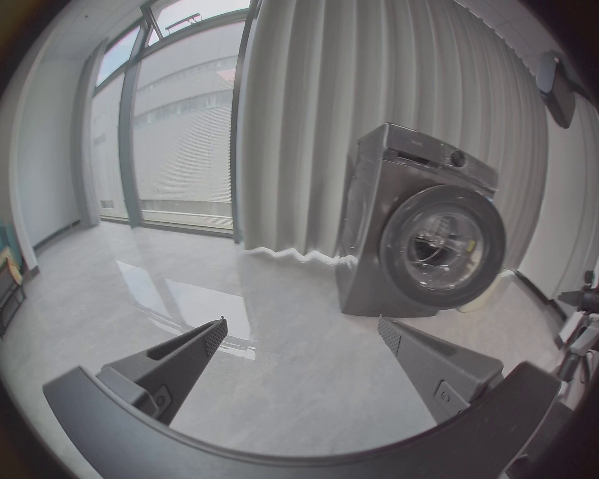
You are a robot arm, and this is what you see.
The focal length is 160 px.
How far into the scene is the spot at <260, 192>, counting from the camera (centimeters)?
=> 105.5 centimetres
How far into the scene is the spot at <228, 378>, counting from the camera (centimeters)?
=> 42.8 centimetres
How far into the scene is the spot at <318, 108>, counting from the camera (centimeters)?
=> 76.1 centimetres
